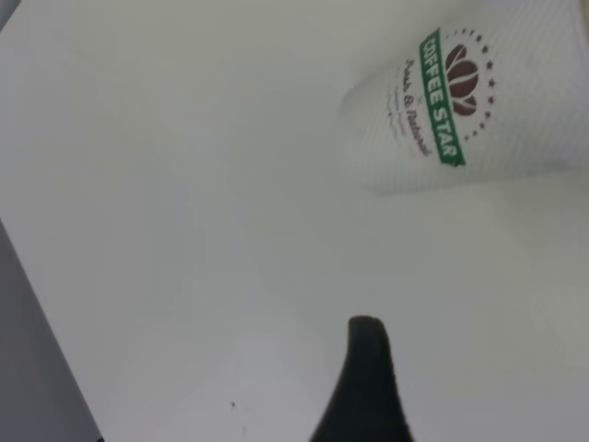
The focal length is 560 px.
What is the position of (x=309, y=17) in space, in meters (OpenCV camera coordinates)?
(0.005, -0.125, 0.337)

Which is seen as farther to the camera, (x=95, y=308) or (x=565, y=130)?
(x=95, y=308)

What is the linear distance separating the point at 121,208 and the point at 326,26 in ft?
0.802

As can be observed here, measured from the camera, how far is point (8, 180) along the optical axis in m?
0.568

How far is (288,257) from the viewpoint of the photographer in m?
0.391

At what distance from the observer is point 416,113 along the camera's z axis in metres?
0.231

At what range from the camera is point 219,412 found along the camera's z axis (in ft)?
1.555

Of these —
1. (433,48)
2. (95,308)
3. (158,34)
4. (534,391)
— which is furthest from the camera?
(95,308)

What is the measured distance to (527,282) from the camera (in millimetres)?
303

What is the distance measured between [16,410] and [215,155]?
1.453 ft

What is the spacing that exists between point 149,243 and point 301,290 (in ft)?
0.497

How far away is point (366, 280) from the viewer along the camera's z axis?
360 millimetres

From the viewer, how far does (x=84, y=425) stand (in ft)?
2.300

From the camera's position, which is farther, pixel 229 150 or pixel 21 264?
pixel 21 264

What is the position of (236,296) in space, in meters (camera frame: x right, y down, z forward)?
(-0.049, 0.052, 0.429)

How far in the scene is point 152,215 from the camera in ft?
1.505

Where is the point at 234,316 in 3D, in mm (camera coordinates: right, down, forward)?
(-51, 68, 435)

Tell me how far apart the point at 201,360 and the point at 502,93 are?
348 mm

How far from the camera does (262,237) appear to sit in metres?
0.399

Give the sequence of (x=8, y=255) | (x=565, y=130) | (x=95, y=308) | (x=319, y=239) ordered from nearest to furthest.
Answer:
(x=565, y=130)
(x=319, y=239)
(x=95, y=308)
(x=8, y=255)

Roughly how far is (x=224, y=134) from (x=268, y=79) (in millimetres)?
55

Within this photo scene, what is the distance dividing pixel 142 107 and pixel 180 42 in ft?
0.212

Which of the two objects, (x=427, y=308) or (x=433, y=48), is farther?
(x=427, y=308)
